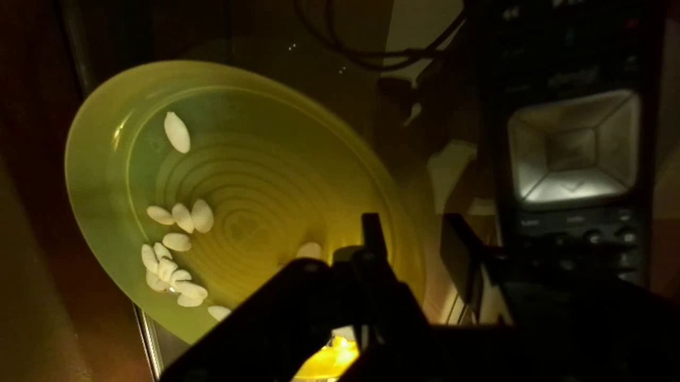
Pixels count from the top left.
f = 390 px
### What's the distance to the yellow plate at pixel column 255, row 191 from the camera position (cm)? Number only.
19.3

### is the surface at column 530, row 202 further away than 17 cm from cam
Nope

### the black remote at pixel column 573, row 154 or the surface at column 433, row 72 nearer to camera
black remote at pixel column 573, row 154

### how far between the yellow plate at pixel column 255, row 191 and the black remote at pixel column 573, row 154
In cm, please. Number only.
13.6

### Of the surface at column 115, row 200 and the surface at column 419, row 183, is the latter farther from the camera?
Nope

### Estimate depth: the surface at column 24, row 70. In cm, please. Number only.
19.8

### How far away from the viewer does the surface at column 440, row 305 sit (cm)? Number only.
21.4

